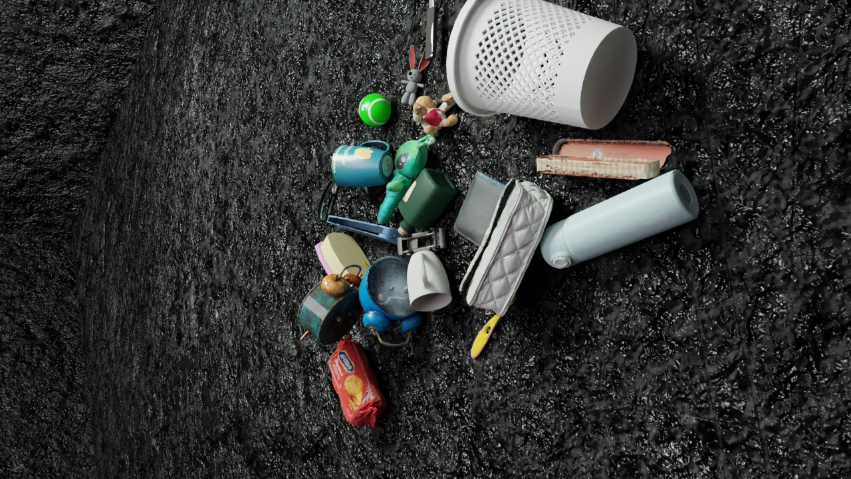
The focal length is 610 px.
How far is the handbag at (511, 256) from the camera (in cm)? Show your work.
Edges: (534, 183), (477, 308)
Physical span ~ 20.3 cm
Span in the image = sqrt((534 - 477)**2 + (308 - 183)**2) = 137 px
Distance = focal length * physical span / span in the image = 610 * 20.3 / 137 = 90.4 cm
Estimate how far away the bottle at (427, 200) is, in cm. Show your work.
Edges: (444, 172), (400, 232)
Physical span ~ 13.3 cm
Span in the image = sqrt((444 - 400)**2 + (232 - 172)**2) = 74 px
Distance = focal length * physical span / span in the image = 610 * 13.3 / 74 = 109.6 cm
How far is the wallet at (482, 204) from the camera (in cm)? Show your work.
Edges: (491, 177), (466, 239)
Physical span ~ 10.9 cm
Span in the image = sqrt((491 - 466)**2 + (239 - 177)**2) = 67 px
Distance = focal length * physical span / span in the image = 610 * 10.9 / 67 = 99.2 cm
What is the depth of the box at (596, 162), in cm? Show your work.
Edges: (536, 158), (665, 162)
Physical span ~ 17.7 cm
Span in the image = sqrt((665 - 536)**2 + (162 - 158)**2) = 129 px
Distance = focal length * physical span / span in the image = 610 * 17.7 / 129 = 83.7 cm
